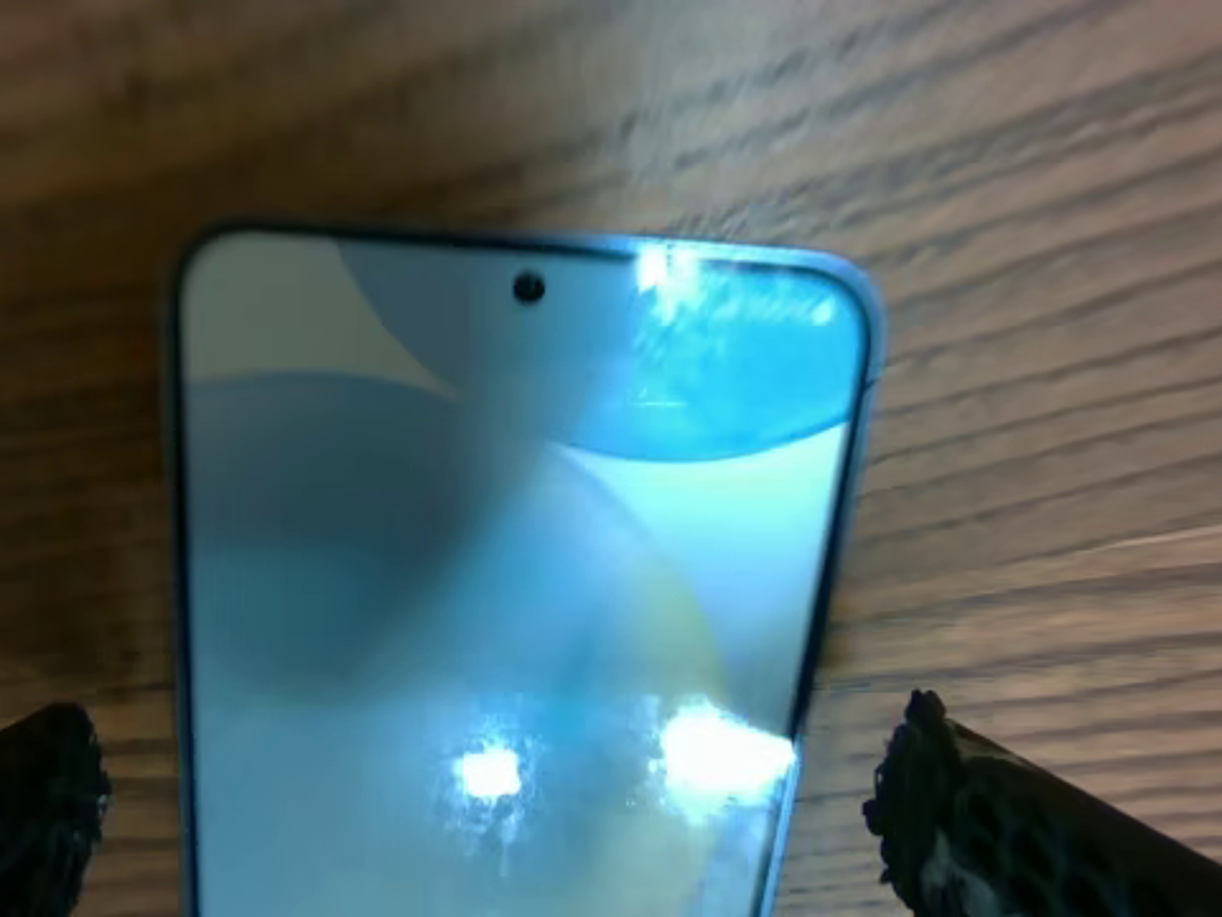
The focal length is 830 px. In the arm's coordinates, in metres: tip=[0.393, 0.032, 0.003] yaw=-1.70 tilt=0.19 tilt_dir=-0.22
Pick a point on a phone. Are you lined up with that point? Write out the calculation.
Phone: at (518, 434)
Spot straight below the gripper: (497, 705)
Error right in the image ~ 0.002 m
Error up in the image ~ 0.036 m
Image right, in the arm's axes = (cos(yaw), sin(yaw)) = (cos(-1.70), sin(-1.70)) = (-0.129, -0.992)
Image up, in the arm's axes = (-sin(yaw), cos(yaw)) = (0.992, -0.129)
Move = error right * image right + error up * image up = 0.002 * (-0.129, -0.992) + 0.036 * (0.992, -0.129) = (0.035, -0.007) m
Target = tip + move = (0.393, 0.032) + (0.035, -0.007) = (0.428, 0.025) m
Distance to move = sqrt(0.035**2 + (-0.007)**2) = 0.036 m
Lined up (within 0.02 m)? 0.036 >= 0.02, so no
